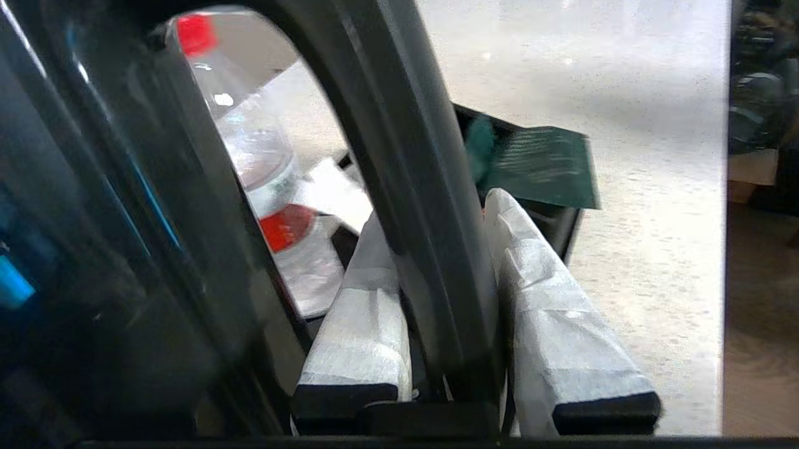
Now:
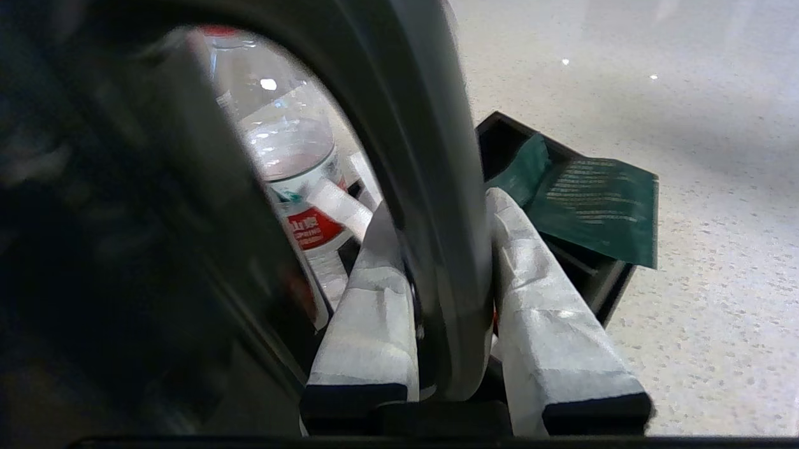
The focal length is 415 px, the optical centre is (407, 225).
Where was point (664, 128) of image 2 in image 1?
[586, 99]
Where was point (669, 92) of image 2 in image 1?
[585, 68]
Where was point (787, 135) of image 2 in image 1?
[682, 93]
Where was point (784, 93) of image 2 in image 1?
[675, 59]
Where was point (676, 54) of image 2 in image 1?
[586, 35]
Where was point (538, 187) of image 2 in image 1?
[491, 159]
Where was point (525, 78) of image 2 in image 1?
[460, 70]
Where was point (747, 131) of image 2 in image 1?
[652, 93]
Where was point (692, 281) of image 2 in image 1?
[628, 221]
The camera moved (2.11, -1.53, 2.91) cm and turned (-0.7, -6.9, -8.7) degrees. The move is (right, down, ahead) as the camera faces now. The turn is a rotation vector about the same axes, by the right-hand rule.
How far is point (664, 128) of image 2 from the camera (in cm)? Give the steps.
In image 1: (586, 99)
Lens distortion: small
With the camera's turn undone = (586, 99) rotated by (0.7, 6.9, 8.7) degrees = (669, 119)
Disparity in y = 119 - 128 = -9 px, too small to triangulate
Estimated depth: about 39.8 cm
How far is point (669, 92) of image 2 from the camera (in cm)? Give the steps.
In image 1: (585, 68)
Lens distortion: small
With the camera's turn undone = (585, 68) rotated by (0.7, 6.9, 8.7) degrees = (673, 86)
Disparity in y = 86 - 92 = -6 px, too small to triangulate
Estimated depth: about 44.0 cm
